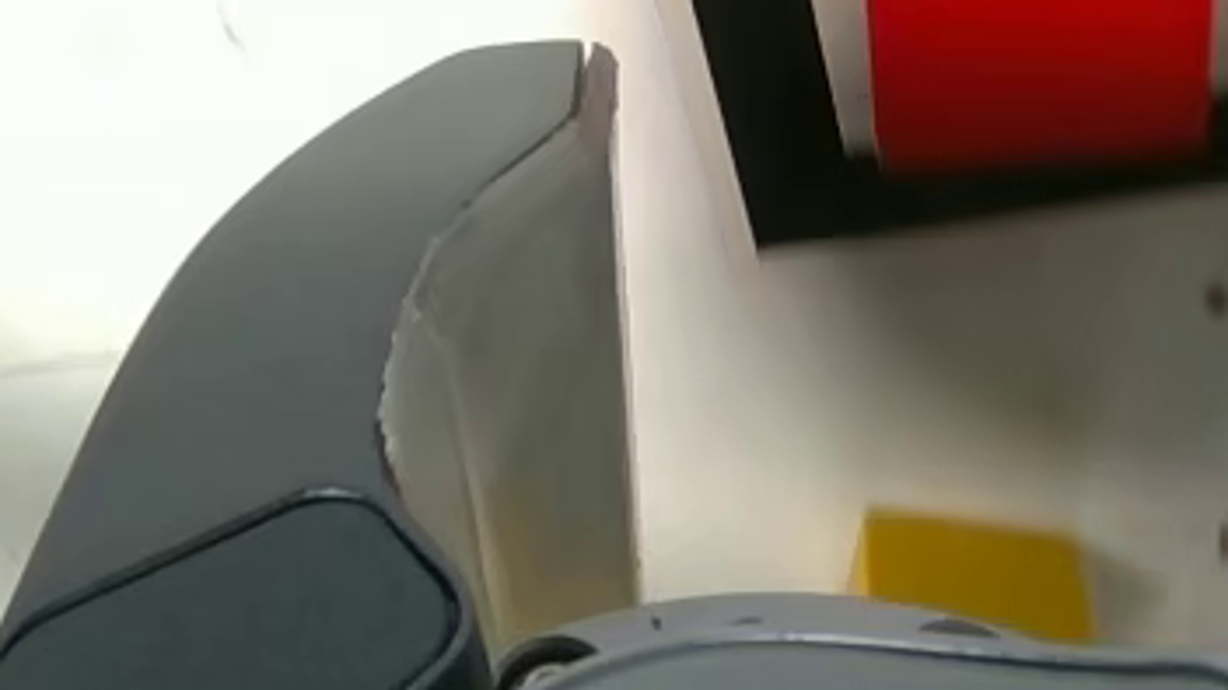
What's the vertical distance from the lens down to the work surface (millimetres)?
It's 197 mm up.
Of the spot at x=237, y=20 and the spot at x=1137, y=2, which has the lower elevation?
It's the spot at x=237, y=20.
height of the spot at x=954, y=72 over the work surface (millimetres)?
It's 43 mm up.
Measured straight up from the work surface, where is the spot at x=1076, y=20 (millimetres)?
Its height is 43 mm.
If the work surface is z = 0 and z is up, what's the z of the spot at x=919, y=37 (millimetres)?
Its height is 43 mm.
